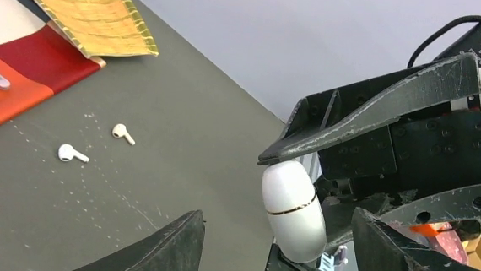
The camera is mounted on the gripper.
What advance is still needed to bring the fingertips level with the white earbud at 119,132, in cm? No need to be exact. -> Around 23 cm.
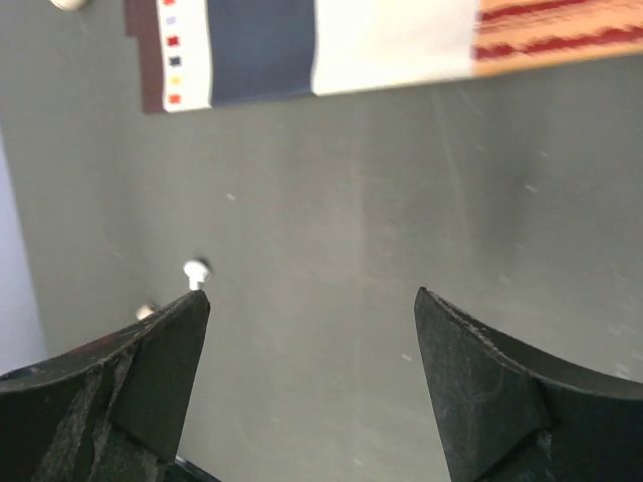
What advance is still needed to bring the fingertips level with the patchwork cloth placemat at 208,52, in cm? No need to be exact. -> Around 20 cm.
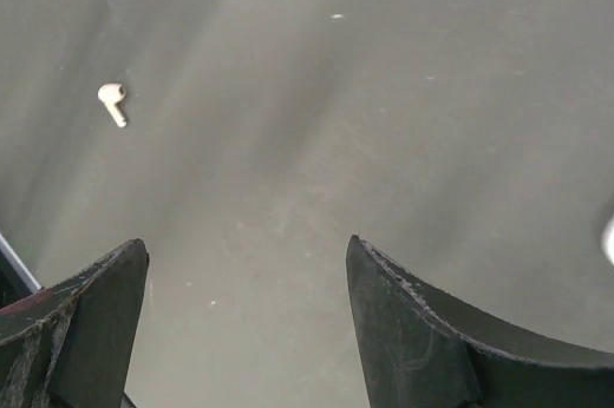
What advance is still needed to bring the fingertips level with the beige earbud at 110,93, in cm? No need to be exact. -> Around 18 cm.
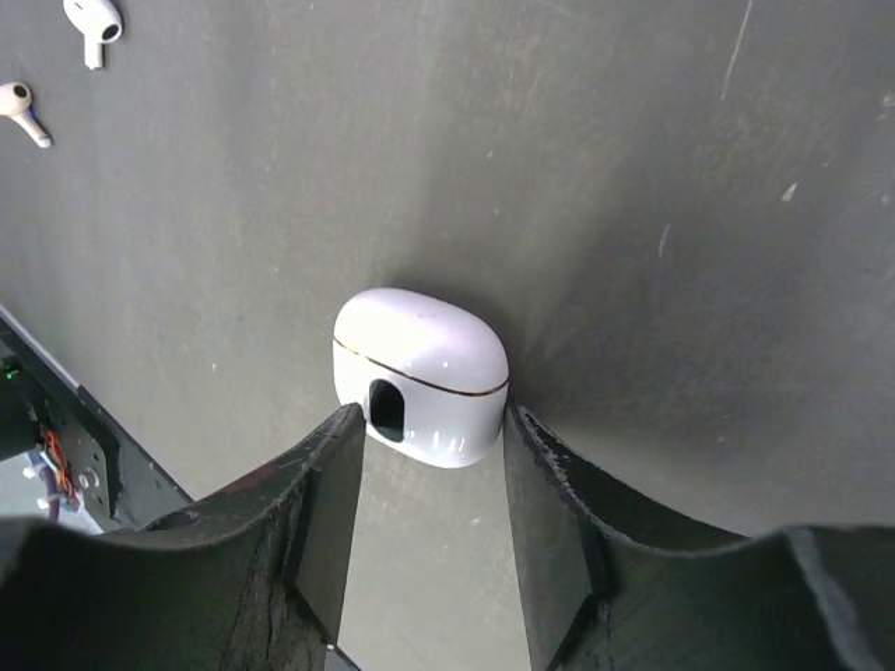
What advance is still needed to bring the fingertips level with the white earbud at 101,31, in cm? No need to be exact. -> Around 13 cm.
